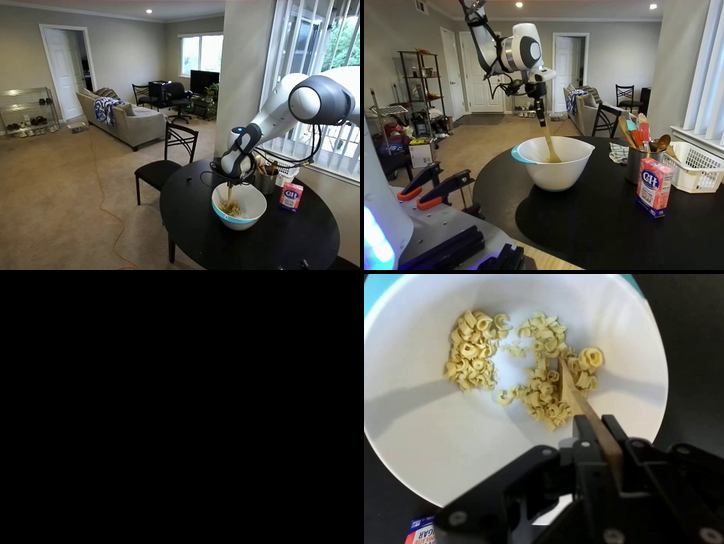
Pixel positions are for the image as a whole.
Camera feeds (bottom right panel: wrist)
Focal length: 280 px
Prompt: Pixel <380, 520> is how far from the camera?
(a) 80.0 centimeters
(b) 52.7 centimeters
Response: (b)

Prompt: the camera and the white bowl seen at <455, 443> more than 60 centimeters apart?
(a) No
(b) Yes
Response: (a)

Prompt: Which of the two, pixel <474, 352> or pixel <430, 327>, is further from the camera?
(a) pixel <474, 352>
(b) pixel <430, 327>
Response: (a)

